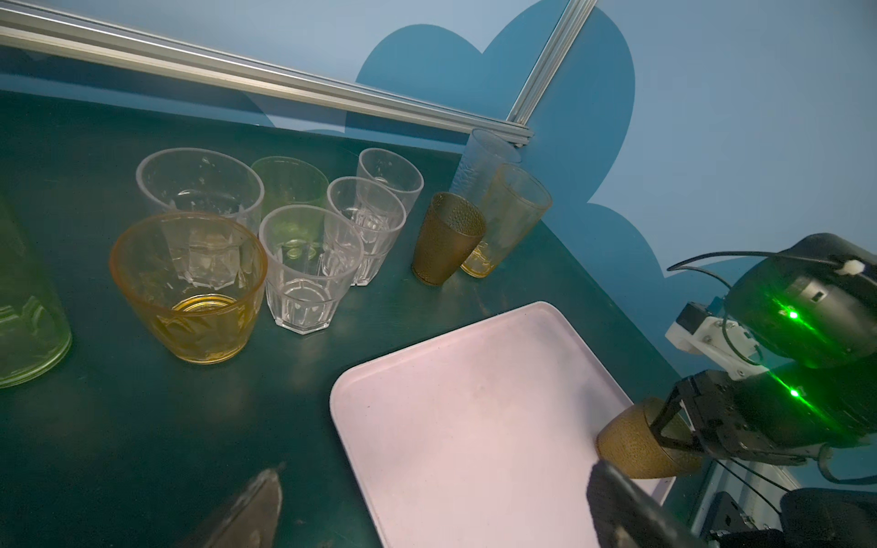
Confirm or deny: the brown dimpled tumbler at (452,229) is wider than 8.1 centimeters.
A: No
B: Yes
A: No
